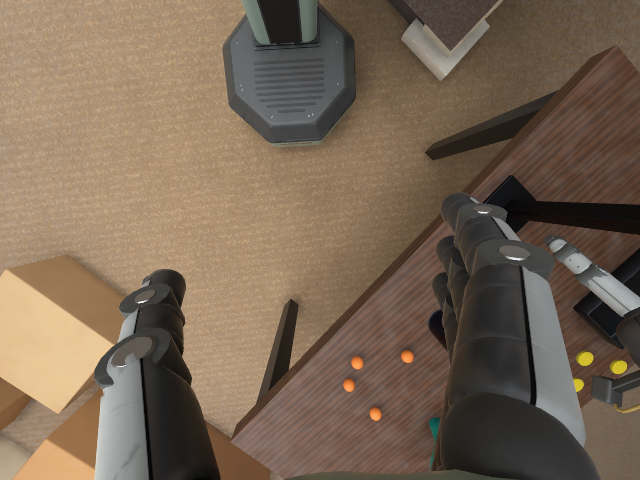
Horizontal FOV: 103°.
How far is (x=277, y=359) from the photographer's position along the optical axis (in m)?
0.904

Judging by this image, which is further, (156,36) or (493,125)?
(156,36)

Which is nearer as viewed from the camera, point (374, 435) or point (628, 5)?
point (374, 435)

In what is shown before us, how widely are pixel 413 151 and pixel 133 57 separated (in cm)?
140.9

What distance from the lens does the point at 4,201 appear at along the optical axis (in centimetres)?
130.6

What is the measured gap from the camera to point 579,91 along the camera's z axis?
0.504m

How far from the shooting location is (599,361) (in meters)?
0.614

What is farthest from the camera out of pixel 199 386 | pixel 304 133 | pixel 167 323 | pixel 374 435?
pixel 199 386

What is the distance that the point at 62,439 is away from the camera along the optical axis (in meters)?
1.112

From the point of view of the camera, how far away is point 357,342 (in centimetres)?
59.6

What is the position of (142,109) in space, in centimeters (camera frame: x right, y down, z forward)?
(-86.0, -63.2, 123.7)

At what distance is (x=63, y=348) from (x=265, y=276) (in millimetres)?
940

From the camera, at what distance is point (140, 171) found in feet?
4.227

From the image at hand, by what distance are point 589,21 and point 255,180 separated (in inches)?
68.84

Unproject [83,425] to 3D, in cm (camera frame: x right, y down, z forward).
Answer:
(-110.7, 86.8, 119.5)

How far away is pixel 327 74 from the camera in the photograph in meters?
0.988

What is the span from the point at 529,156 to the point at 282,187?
3.310ft

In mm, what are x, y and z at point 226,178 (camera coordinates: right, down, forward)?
(-476, -313, 1300)

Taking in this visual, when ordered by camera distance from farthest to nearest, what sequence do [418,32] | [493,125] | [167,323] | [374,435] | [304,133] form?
[418,32] → [304,133] → [493,125] → [374,435] → [167,323]

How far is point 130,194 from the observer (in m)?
1.308

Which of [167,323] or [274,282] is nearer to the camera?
[167,323]

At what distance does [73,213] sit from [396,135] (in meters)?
1.702

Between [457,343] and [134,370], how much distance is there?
8.6 cm
